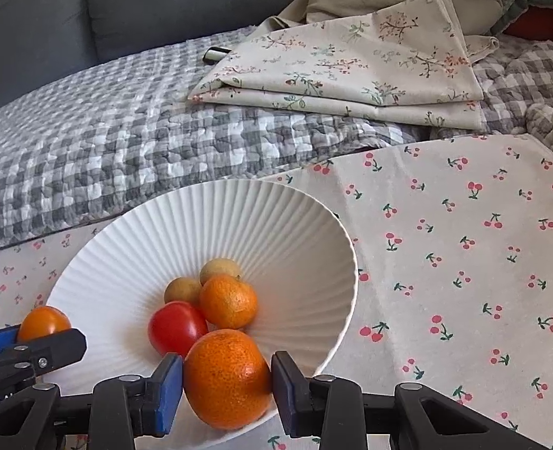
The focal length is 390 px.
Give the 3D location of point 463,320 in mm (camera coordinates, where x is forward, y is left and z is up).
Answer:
(225, -120, -56)

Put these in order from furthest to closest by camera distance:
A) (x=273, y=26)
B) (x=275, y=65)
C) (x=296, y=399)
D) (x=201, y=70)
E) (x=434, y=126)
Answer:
(x=273, y=26) → (x=201, y=70) → (x=275, y=65) → (x=434, y=126) → (x=296, y=399)

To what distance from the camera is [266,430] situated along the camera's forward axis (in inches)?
7.76

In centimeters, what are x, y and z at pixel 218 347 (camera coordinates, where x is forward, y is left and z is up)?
(13.0, 2.0, -4.2)

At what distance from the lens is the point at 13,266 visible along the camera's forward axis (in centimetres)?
36.0

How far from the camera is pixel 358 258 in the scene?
283 mm

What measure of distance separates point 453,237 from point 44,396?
10.85 inches

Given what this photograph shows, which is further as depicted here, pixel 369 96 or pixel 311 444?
pixel 369 96

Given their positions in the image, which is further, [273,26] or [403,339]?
[273,26]

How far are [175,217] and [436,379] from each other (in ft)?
0.74

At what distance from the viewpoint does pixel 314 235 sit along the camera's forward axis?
260mm

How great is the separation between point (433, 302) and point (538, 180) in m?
0.15

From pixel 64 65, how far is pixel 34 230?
0.59 m

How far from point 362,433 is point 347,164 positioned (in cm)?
28.3

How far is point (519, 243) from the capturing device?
0.818ft

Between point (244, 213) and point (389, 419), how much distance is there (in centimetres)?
22.8

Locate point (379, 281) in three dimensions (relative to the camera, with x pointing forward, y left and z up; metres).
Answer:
(0.263, -0.071, -0.037)

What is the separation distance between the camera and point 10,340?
17.9cm

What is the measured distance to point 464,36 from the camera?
1.354 feet

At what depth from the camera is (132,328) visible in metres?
0.26

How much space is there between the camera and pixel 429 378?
202 millimetres

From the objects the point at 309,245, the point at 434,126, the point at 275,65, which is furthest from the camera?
the point at 275,65

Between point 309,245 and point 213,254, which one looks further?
point 213,254
